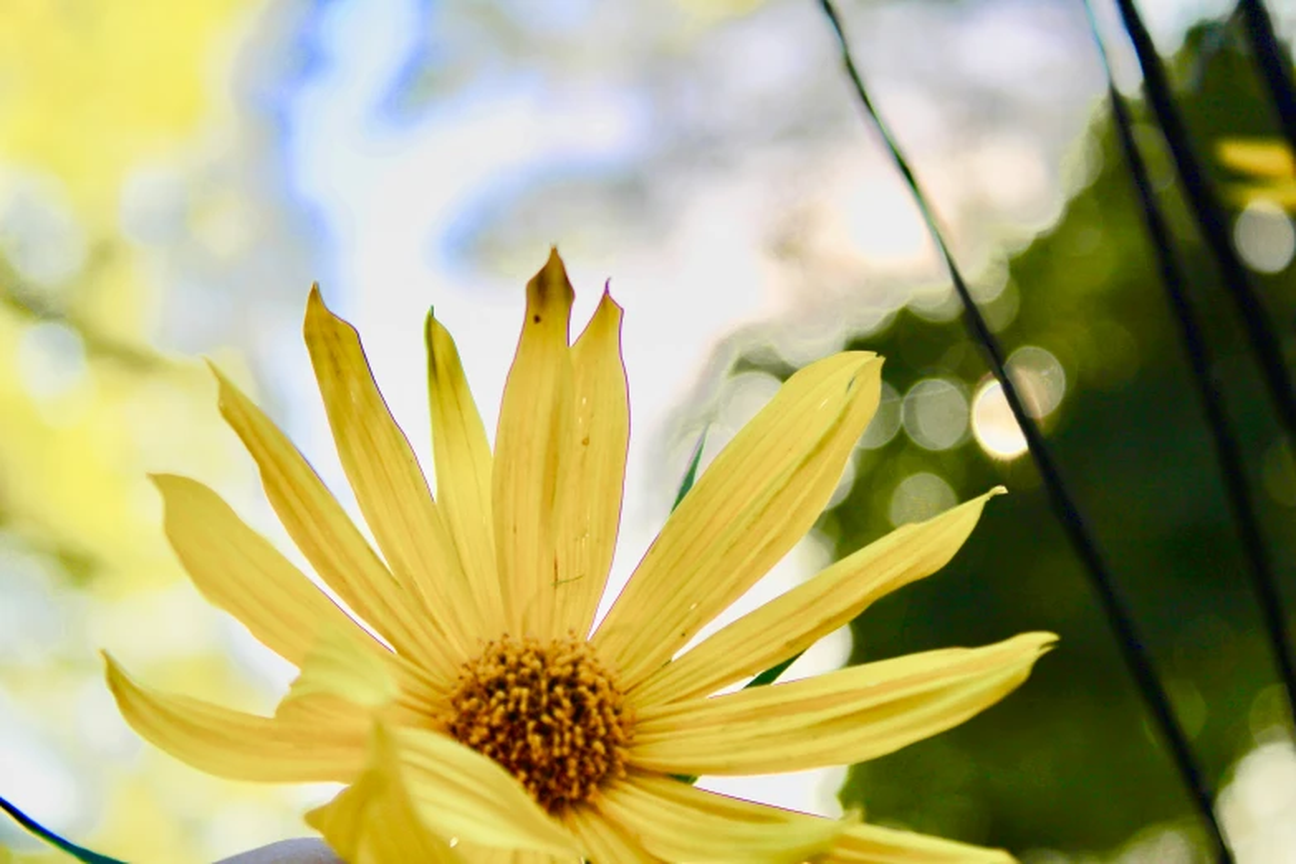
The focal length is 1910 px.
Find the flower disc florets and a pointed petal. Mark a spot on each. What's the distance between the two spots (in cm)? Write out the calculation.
Flower disc florets: at (543, 717), depth ≈ 16.1 cm
Pointed petal: at (831, 714), depth ≈ 14.1 cm
Difference across the image ≈ 2.3 cm
Depth difference = 16.1 − 14.1 = 2.0 cm
Total distance = √(difference across the image² + depth difference²) = √(2.3² + 2.0²) = 3.0 cm
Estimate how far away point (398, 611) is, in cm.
15.0
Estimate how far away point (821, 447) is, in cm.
14.9
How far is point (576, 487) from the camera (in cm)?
15.8
